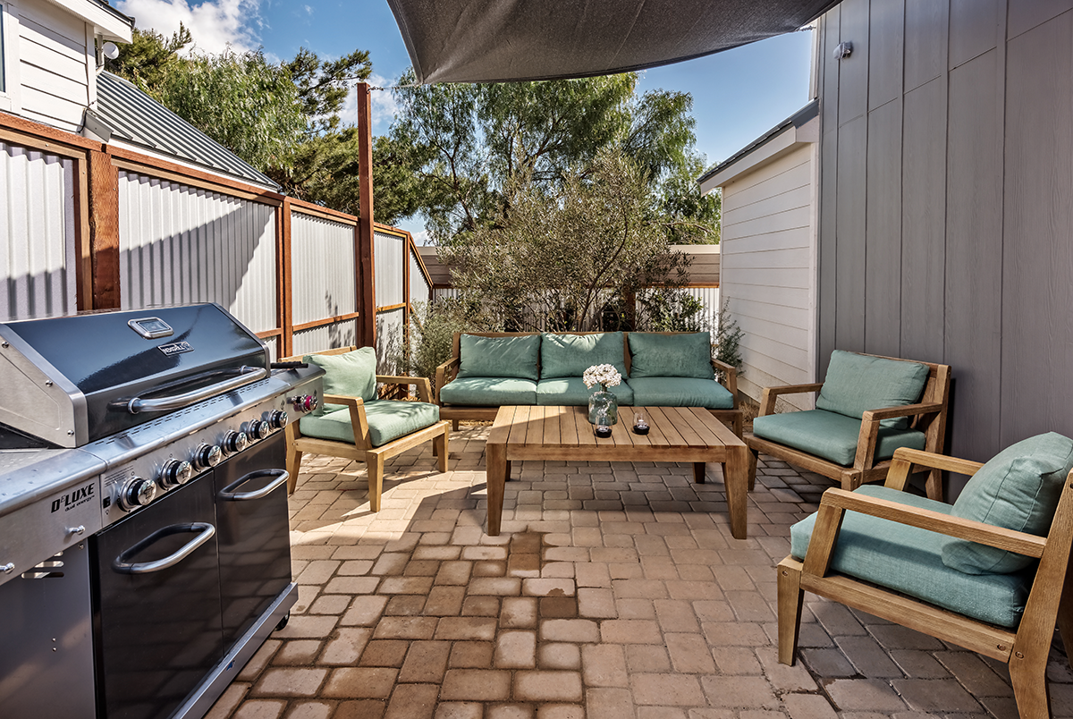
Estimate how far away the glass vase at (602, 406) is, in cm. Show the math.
Opposite edges: (603, 390), (603, 424)
True size ≈ 21.2 cm
Size in pixels = 424 − 390 = 34 px
Focal length ≈ 620 px
Distance from the camera = focal length × true size ÷ size in pixels = 620 × 21.2 ÷ 34 = 386.6 cm
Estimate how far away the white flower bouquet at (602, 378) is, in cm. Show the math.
Opposite edges: (582, 377), (621, 377)
True size ≈ 25.0 cm
Size in pixels = 621 − 582 = 39 px
Distance from the camera = focal length × true size ÷ size in pixels = 620 × 25.0 ÷ 39 = 397.4 cm
